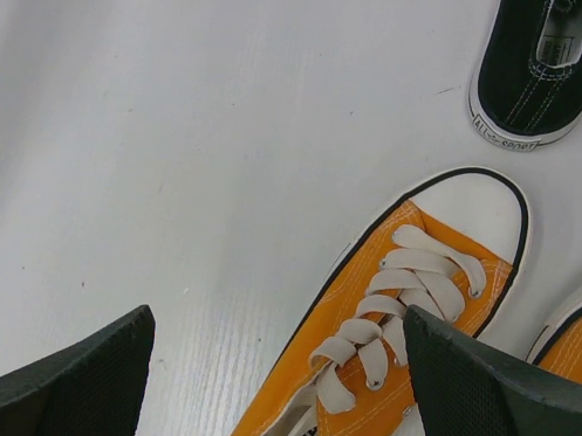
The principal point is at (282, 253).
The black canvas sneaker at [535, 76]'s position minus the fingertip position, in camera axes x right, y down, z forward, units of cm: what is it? (12.2, -10.5, 6.6)
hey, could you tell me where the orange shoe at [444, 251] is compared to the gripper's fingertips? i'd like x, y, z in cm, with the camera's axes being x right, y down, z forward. (8.2, -2.2, 7.7)
